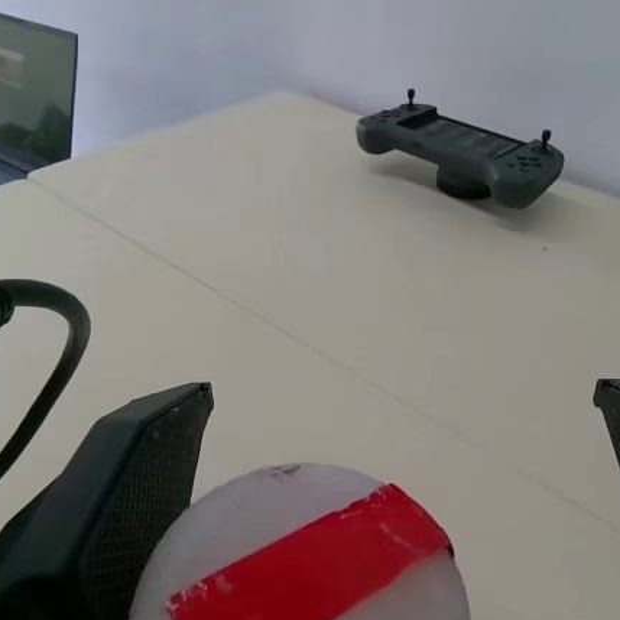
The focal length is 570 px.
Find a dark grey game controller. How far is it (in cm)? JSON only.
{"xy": [481, 162], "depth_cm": 51.6}
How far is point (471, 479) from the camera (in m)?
0.312
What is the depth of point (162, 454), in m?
0.079
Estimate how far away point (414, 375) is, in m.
0.375
